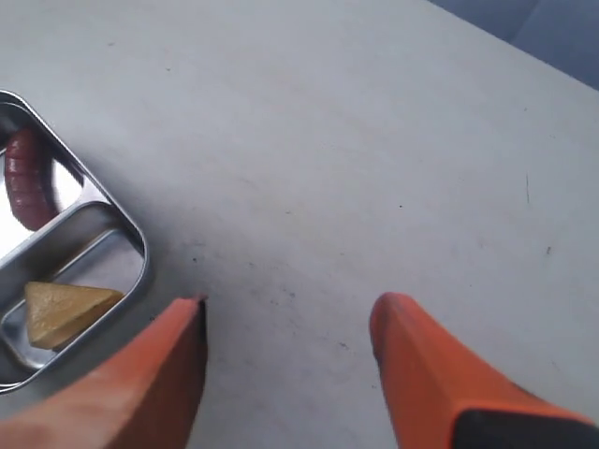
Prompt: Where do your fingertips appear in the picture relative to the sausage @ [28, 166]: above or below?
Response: below

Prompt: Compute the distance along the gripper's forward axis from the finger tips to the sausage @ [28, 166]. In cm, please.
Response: 28.9

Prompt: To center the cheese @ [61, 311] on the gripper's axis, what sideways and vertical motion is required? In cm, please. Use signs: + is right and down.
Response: (-17.3, 12.3)

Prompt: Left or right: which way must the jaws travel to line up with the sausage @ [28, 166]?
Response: left

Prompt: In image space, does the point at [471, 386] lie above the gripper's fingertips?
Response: no

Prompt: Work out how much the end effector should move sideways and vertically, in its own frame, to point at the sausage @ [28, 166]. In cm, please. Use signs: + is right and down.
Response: (-22.8, 3.7)

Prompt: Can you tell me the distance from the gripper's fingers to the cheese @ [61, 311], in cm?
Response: 28.9

